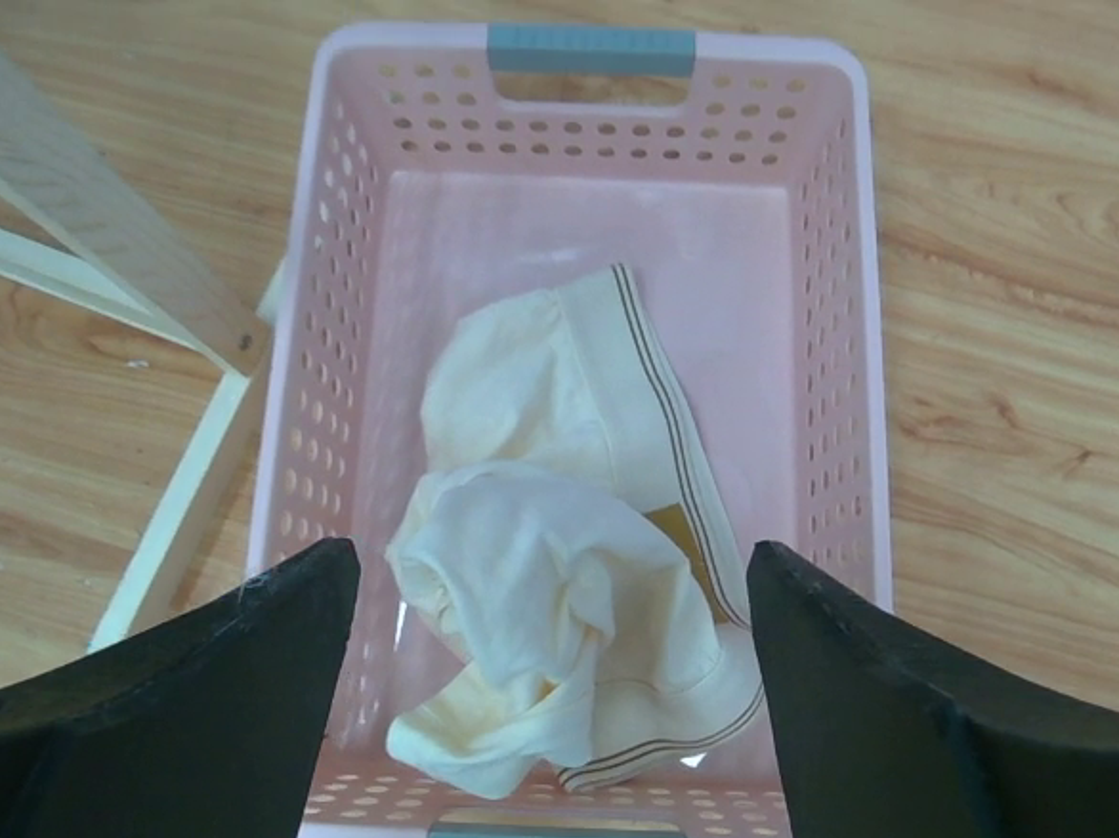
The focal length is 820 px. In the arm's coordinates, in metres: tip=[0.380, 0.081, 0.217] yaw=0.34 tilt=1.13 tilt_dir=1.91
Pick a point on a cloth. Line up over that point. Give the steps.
Cloth: pixel (566, 564)
Going straight down, the gripper lands at: (563, 603)
Gap right in the picture ≈ 0.001 m
Gap up in the picture ≈ 0.011 m
Picture right, in the arm's axes = (cos(yaw), sin(yaw)) = (cos(0.34), sin(0.34)) = (0.943, 0.333)
Picture up, in the arm's axes = (-sin(yaw), cos(yaw)) = (-0.333, 0.943)
Move = gap right × picture right + gap up × picture up = 0.001 × (0.943, 0.333) + 0.011 × (-0.333, 0.943) = (-0.003, 0.011) m
Target = tip + move = (0.380, 0.081) + (-0.003, 0.011) = (0.377, 0.092) m
Length of the move = √((-0.003)² + 0.011²) = 0.011 m
Lined up before the move (within 0.02 m)? 0.011 < 0.02, so yes
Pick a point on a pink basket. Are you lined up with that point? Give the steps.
Pink basket: pixel (476, 195)
Going straight down, the gripper lands at: (563, 603)
Gap right in the picture ≈ -0.046 m
Gap up in the picture ≈ 0.198 m
Picture right, in the arm's axes = (cos(yaw), sin(yaw)) = (cos(0.34), sin(0.34)) = (0.943, 0.333)
Picture up, in the arm's axes = (-sin(yaw), cos(yaw)) = (-0.333, 0.943)
Move = gap right × picture right + gap up × picture up = -0.046 × (0.943, 0.333) + 0.198 × (-0.333, 0.943) = (-0.109, 0.171) m
Target = tip + move = (0.380, 0.081) + (-0.109, 0.171) = (0.271, 0.252) m
Length of the move = √((-0.109)² + 0.171²) = 0.203 m
Lined up (within 0.02 m)? 0.203 ≥ 0.02, so no
